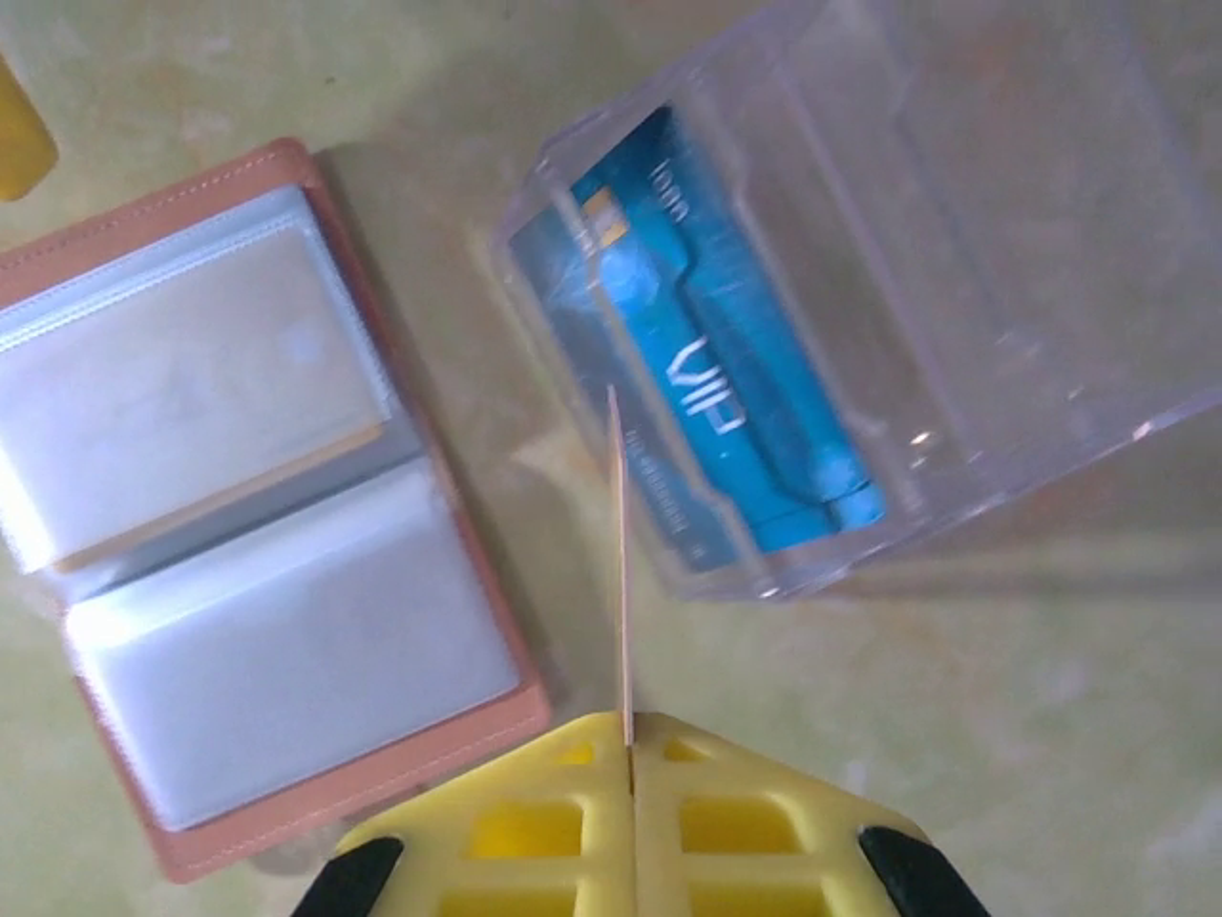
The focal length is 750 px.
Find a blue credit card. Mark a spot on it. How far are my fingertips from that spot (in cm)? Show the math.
Where the fingertips would meet: pixel (630, 751), depth ≈ 9.3 cm
Blue credit card: pixel (676, 266), depth ≈ 15.3 cm
Forward = object depth - fingertip depth = 15.3 - 9.3 = 6.0 cm
Right of the fingertips ≈ 1.1 cm
Down from the fingertips ≈ -7.6 cm
Total distance = √(forward² + right² + down²) = √(6.0² + 1.1² + (-7.6)²) = 9.7 cm
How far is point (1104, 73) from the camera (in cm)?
19.4
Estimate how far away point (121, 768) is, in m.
0.181
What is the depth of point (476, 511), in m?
0.192
